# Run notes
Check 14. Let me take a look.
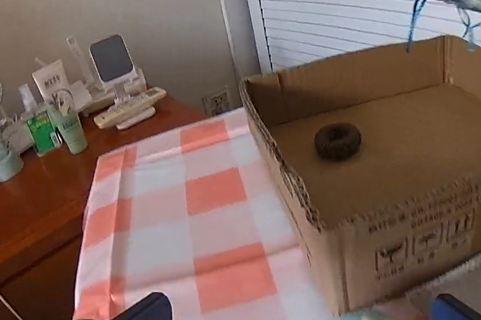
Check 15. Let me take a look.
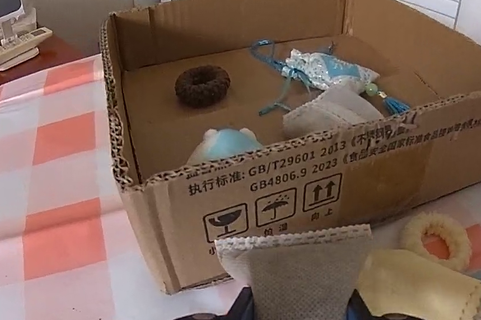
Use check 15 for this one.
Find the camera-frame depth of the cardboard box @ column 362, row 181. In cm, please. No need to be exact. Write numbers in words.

Twenty-one centimetres

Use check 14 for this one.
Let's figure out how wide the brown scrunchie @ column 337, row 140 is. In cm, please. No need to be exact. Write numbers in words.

Four centimetres

